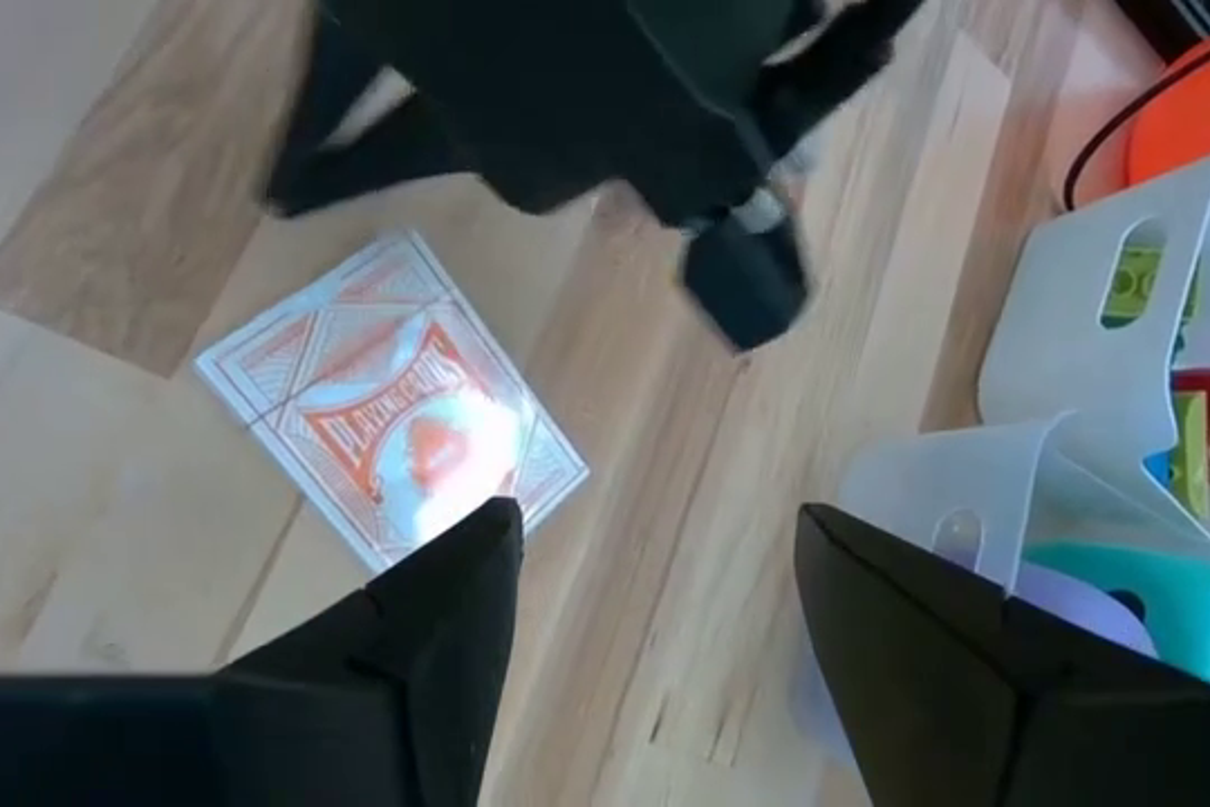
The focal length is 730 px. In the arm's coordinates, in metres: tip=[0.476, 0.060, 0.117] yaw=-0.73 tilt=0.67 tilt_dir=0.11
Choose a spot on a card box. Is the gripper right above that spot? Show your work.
Card box: pixel (391, 422)
Where the gripper would land: (432, 511)
Gap right in the image ≈ -0.014 m
Gap up in the image ≈ 0.026 m
Image right, in the arm's axes = (cos(yaw), sin(yaw)) = (cos(-0.73), sin(-0.73)) = (0.745, -0.667)
Image up, in the arm's axes = (-sin(yaw), cos(yaw)) = (0.667, 0.745)
Move = gap right * image right + gap up * image up = -0.014 * (0.745, -0.667) + 0.026 * (0.667, 0.745) = (0.007, 0.029) m
Goal = tip + move = (0.476, 0.060) + (0.007, 0.029) = (0.483, 0.089) m
Distance to move = sqrt(0.007^2 + 0.029^2) = 0.030 m
Lined up (within 0.02 m)? 0.030 >= 0.02, so no
